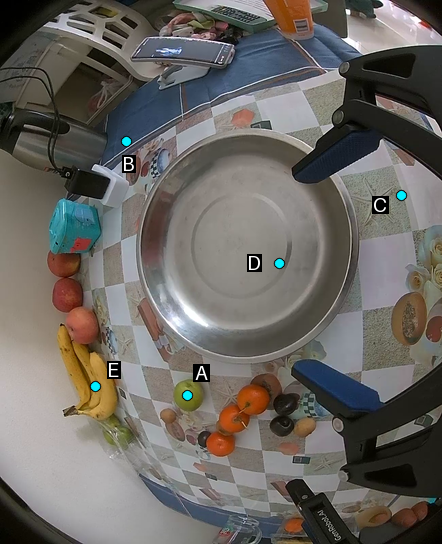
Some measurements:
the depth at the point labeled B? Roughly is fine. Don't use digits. thirty centimetres
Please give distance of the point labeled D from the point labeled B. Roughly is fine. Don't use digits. thirty-five centimetres
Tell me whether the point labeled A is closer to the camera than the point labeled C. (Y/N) N
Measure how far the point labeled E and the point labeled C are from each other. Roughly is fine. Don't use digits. fifty-eight centimetres
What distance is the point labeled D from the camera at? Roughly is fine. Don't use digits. twenty centimetres
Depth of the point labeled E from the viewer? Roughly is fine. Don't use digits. thirty-two centimetres
